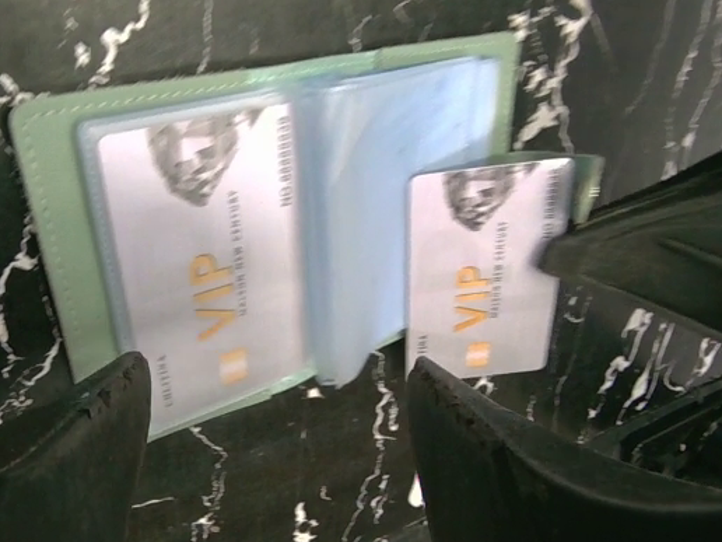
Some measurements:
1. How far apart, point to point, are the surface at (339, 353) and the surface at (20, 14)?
5.1 inches.
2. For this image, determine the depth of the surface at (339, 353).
7.8 inches.
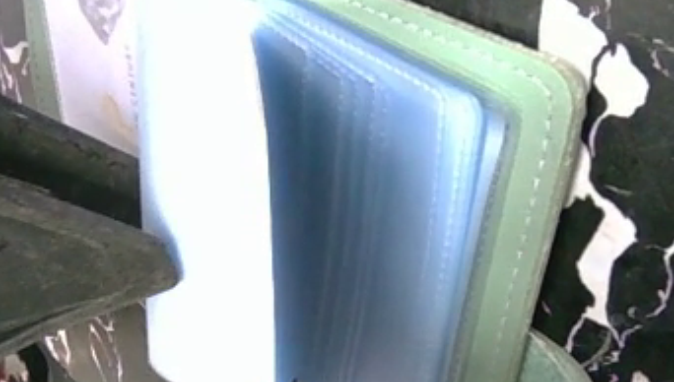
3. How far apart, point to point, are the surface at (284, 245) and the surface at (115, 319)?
4.9 inches.
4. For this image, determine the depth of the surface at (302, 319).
6.6 inches.
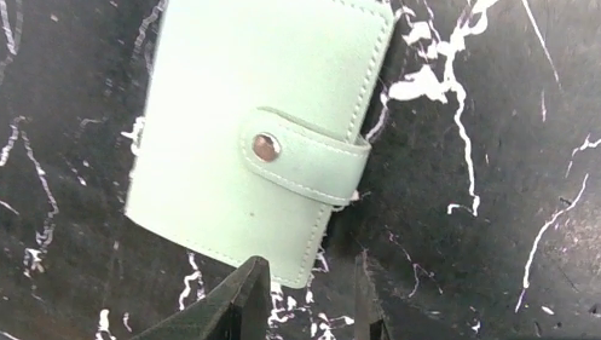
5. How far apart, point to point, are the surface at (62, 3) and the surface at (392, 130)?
5.4 inches.
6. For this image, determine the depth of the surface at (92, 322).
9.8 inches.
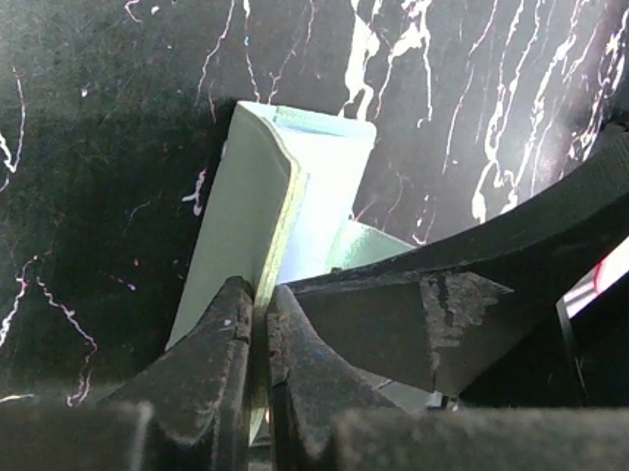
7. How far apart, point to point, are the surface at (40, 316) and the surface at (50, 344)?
0.4 inches.
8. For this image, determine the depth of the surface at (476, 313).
7.3 inches.
